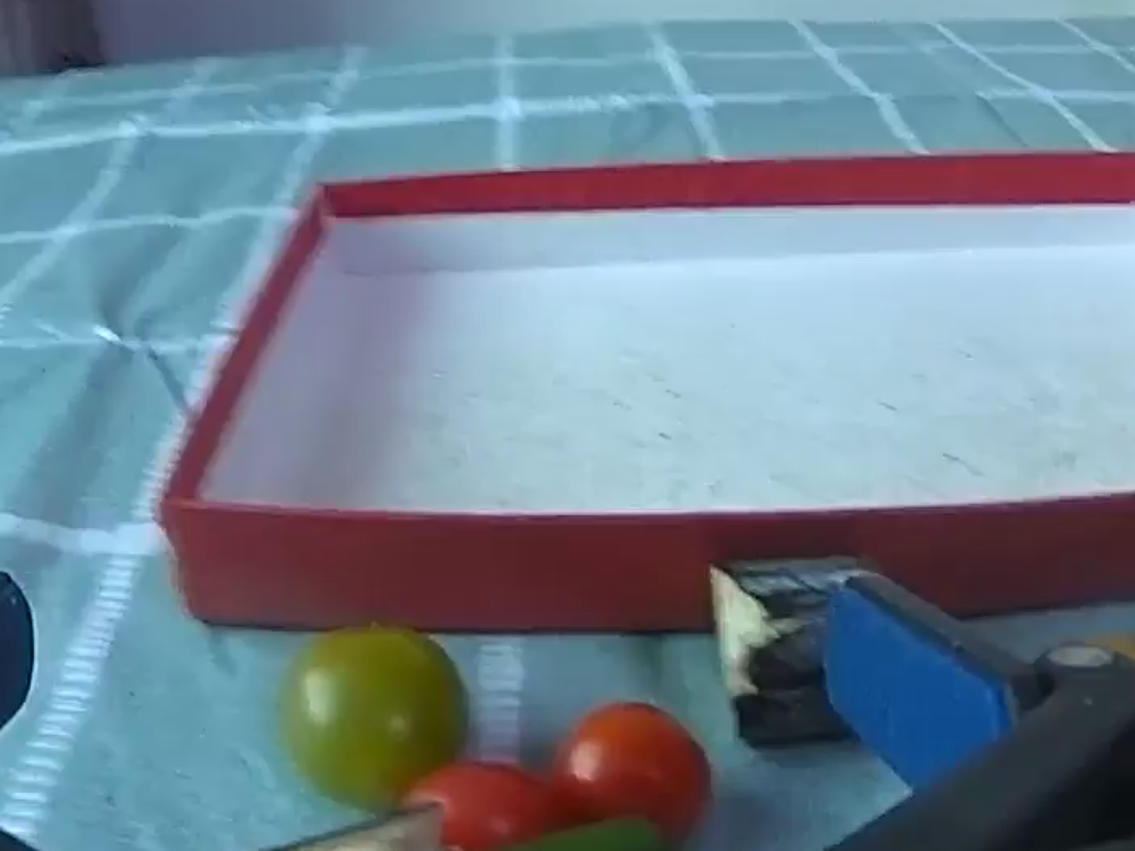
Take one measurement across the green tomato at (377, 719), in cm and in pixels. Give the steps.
True span ≈ 3.3 cm
Edge pixels: (281, 719), (465, 719)
Span in pixels = 465 − 281 = 184 px
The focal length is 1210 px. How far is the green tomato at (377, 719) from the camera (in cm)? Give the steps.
Depth = focal length × true span ÷ span in pixels = 1210 × 3.3 ÷ 184 = 21.7 cm
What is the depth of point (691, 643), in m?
0.240
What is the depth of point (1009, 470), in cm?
27.8
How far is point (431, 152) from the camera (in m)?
0.527
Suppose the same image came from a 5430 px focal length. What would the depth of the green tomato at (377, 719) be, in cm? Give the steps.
Depth = focal length × true span ÷ span in pixels = 5430 × 3.3 ÷ 184 = 97.4 cm
